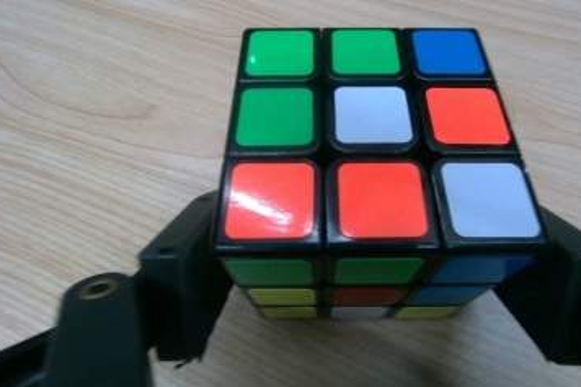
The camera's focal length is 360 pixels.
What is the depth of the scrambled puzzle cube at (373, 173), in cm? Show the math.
Real size: about 5.1 cm
Edges: (222, 173), (524, 173)
Apparent size = 524 - 222 = 302 px
Depth = focal length * real size / apparent size = 360 * 5.1 / 302 = 6.1 cm
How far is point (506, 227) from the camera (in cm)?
5.5
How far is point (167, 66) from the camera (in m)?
0.156
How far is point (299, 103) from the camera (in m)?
0.065
